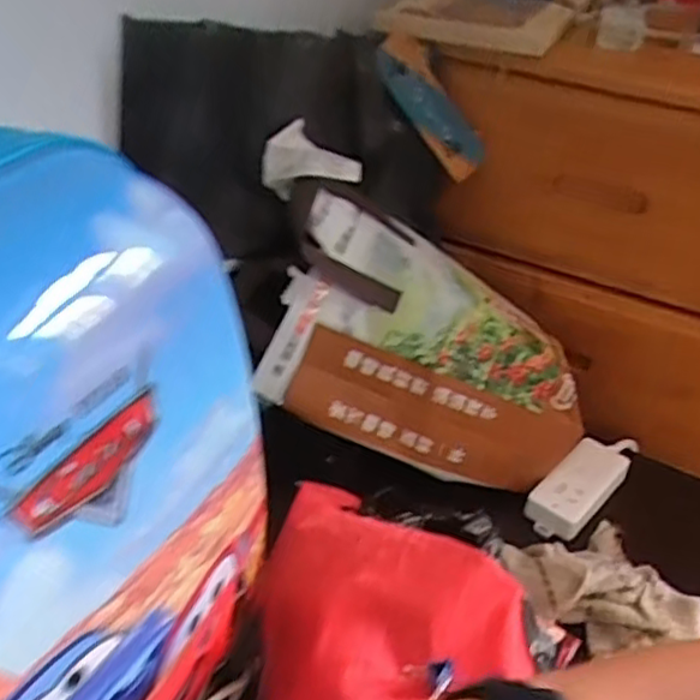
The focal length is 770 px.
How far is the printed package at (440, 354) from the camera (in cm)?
75.5
